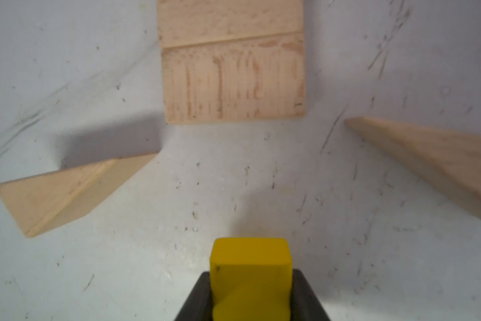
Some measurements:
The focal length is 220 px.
[request] Along the gripper's forward direction, how far do the fingertips have left to the hub (centimeters)? Round it.
[reply] 4 centimetres
[request] How much space is there between your fingertips and the yellow bar (centimeters)? Round it.
[reply] 2 centimetres
[request] If I want the fingers aimed exactly at the hub, how do I shift them without going forward (centimeters)? Round it.
[reply] Left by 1 centimetre, up by 9 centimetres
